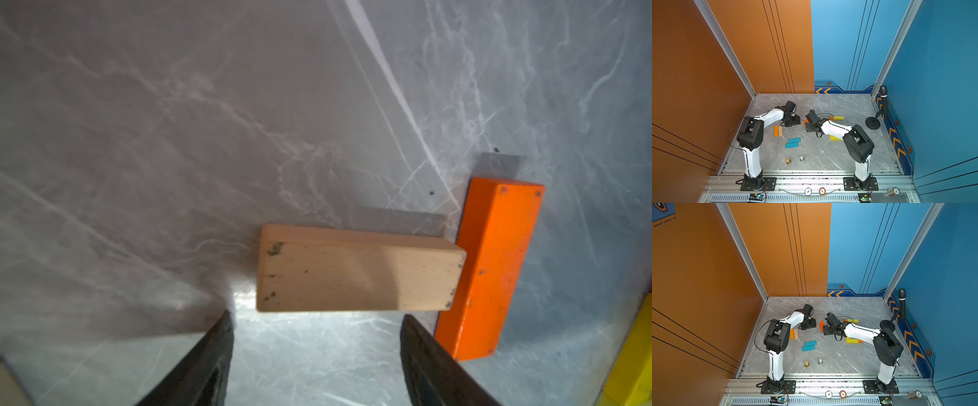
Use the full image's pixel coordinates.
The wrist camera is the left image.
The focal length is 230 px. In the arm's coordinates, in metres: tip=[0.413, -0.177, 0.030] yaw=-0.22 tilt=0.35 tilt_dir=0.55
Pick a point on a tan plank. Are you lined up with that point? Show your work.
Tan plank: at (355, 277)
Spot straight below the gripper: (312, 308)
Error right in the picture ~ 0.015 m
Error up in the picture ~ 0.021 m
Picture right, in the arm's axes = (cos(yaw), sin(yaw)) = (cos(-0.22), sin(-0.22)) = (0.976, -0.218)
Picture up, in the arm's axes = (-sin(yaw), cos(yaw)) = (0.218, 0.976)
Move = error right * picture right + error up * picture up = 0.015 * (0.976, -0.218) + 0.021 * (0.218, 0.976) = (0.019, 0.017) m
Goal = tip + move = (0.413, -0.177) + (0.019, 0.017) = (0.432, -0.160) m
Distance to move = sqrt(0.019**2 + 0.017**2) = 0.025 m
Lined up (within 0.02 m)? 0.025 >= 0.02, so no
